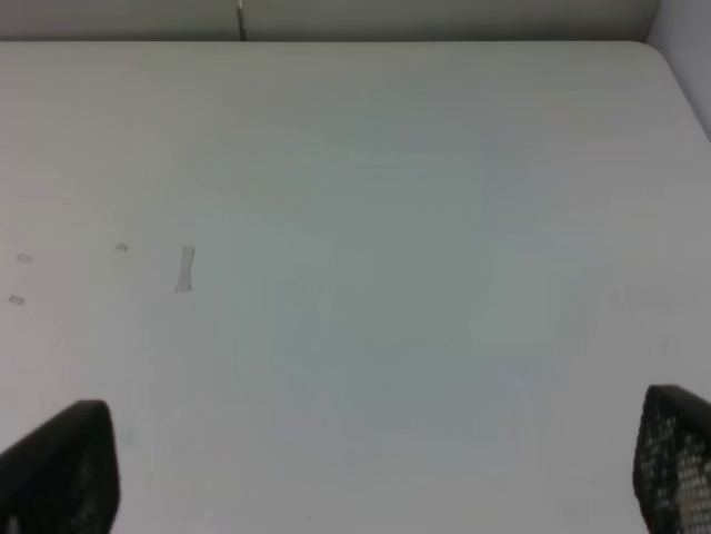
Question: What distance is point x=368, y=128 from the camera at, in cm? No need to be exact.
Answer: approx. 58 cm

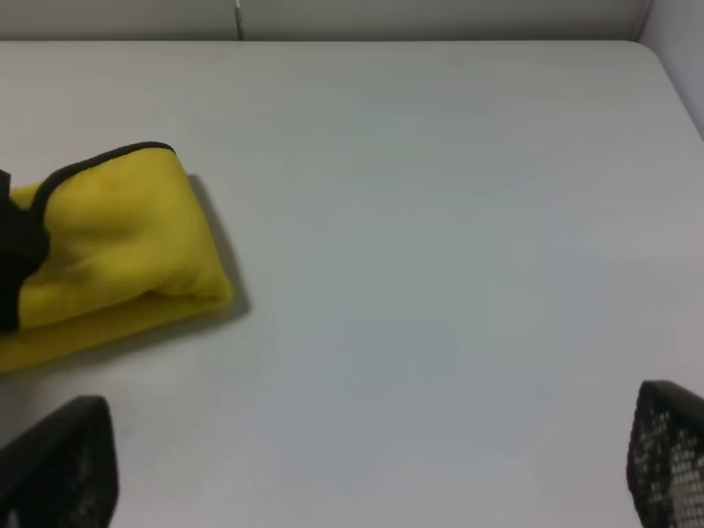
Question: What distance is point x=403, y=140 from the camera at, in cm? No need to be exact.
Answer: approx. 57 cm

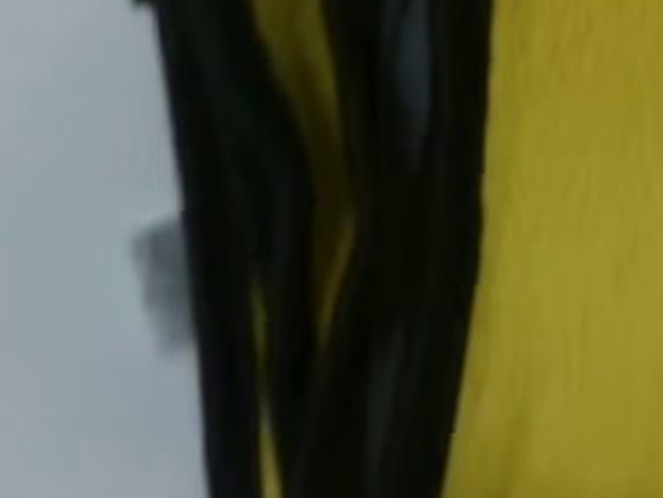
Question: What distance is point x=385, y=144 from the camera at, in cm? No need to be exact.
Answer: approx. 21 cm

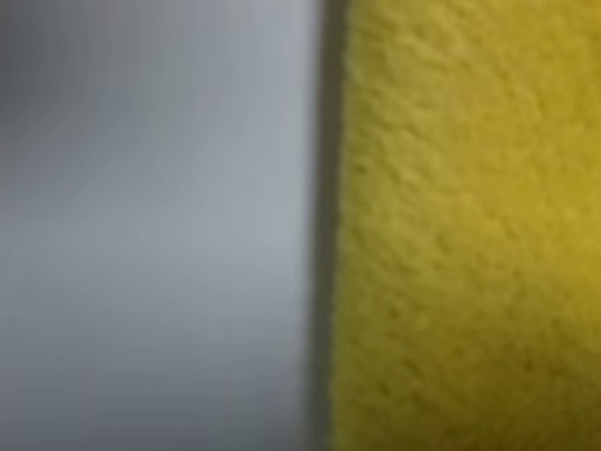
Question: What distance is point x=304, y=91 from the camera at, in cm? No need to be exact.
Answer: approx. 10 cm

